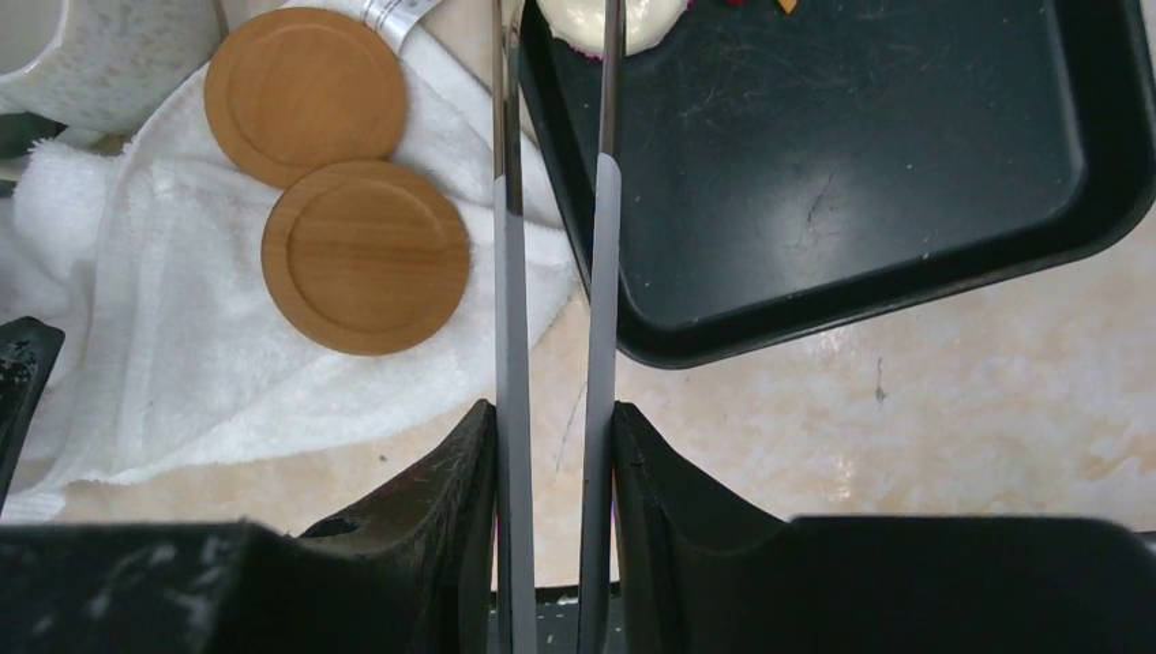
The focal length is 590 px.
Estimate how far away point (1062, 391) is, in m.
0.274
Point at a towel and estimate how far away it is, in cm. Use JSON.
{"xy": [190, 384], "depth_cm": 24.9}
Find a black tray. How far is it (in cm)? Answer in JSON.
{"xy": [889, 153], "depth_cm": 26.8}
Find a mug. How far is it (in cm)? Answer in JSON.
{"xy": [98, 55], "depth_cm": 23.6}
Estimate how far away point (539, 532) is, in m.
0.323
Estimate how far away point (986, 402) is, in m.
0.280
